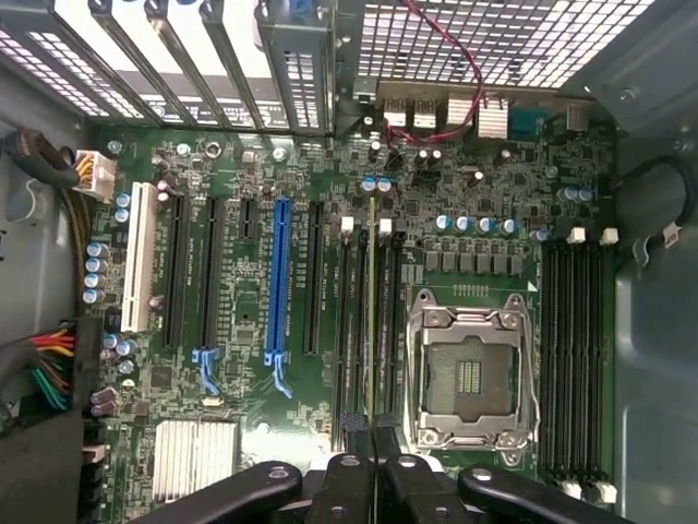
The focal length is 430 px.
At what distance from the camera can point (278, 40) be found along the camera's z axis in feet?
0.543

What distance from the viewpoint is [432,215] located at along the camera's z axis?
0.263m

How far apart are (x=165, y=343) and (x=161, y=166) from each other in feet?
0.347

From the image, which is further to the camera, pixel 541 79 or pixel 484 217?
pixel 484 217

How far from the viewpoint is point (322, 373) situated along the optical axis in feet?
0.835

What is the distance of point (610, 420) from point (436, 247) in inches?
5.87

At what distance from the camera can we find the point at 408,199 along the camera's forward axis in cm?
26.4

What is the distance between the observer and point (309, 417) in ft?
0.829

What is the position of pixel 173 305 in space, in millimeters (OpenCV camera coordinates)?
(-100, 22, 245)

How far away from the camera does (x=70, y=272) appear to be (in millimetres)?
247

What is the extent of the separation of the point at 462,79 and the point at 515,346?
0.510 ft

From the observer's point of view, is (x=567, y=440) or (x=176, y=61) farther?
(x=567, y=440)

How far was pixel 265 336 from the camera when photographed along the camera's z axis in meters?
0.255

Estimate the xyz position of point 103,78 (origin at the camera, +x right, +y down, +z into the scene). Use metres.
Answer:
(-0.117, -0.090, 0.203)

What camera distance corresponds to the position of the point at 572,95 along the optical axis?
9.36 inches

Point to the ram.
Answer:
(372, 317)

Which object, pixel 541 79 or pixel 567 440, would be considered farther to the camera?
pixel 567 440

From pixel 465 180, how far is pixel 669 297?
127mm
